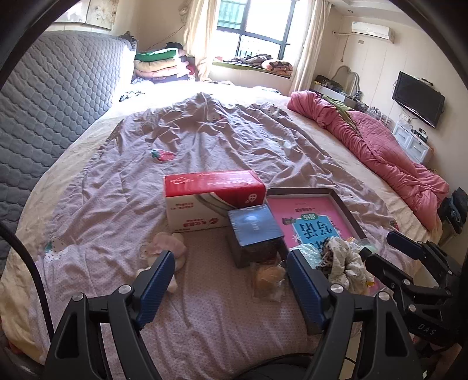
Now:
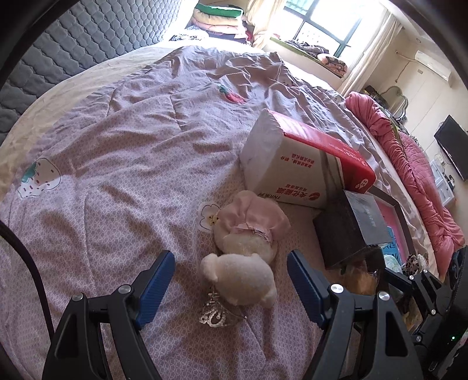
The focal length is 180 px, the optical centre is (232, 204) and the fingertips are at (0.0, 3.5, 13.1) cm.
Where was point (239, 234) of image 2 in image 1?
[153, 256]
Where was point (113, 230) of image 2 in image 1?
[100, 267]
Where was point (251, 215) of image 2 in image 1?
[158, 246]
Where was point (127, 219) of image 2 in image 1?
[106, 260]
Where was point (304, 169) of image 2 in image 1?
[191, 209]
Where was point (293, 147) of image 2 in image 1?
[174, 201]
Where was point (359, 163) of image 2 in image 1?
[240, 185]
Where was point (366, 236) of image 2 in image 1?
[245, 240]
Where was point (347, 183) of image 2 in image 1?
[234, 203]
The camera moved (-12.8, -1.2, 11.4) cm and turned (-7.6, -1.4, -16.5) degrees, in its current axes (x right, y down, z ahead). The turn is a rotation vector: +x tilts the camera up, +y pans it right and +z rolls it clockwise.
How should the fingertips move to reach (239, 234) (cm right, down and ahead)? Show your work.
Match in image 1: (153, 256)
Lens distortion: too large to triangulate
Estimated depth ≈ 13.1 cm
Right of the camera = (x - centre x) × depth / focal length = (239 - 232) × 13.1 / 180 = 0.5 cm
Down from the camera = (y - centre y) × depth / focal length = (234 - 204) × 13.1 / 180 = 2.2 cm
From the fingertips = (right, down, depth) - fingertips = (0.5, 2.2, 13.1) - (0.0, 3.5, 13.1) = (0.5, -1.3, 0.0) cm
If I closed now, would that point be between the fingertips? maybe
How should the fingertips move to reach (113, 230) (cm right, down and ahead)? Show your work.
Match in image 1: (100, 267)
Lens distortion: too large to triangulate
Estimated depth ≈ 11.8 cm
Right of the camera ≈ -9.3 cm
Down from the camera ≈ 2.0 cm
From the fingertips = (right, down, depth) - fingertips = (-9.3, 2.0, 11.8) - (0.0, 3.5, 13.1) = (-9.3, -1.5, -1.3) cm
If I closed now, would that point be between the fingertips? no
